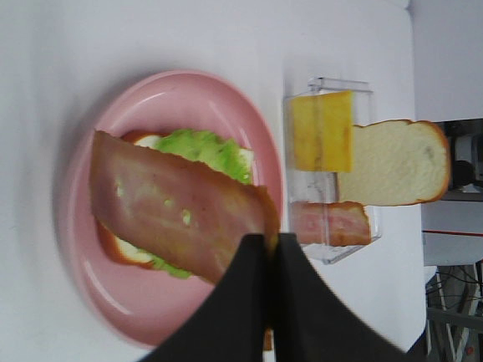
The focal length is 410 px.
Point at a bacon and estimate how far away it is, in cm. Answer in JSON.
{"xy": [348, 227], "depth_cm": 40.9}
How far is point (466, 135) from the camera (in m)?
2.923
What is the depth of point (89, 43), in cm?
29.2
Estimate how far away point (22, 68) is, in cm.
25.8
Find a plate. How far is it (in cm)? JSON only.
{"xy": [144, 303], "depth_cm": 31.2}
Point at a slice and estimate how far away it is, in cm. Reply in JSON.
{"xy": [402, 155], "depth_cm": 48.6}
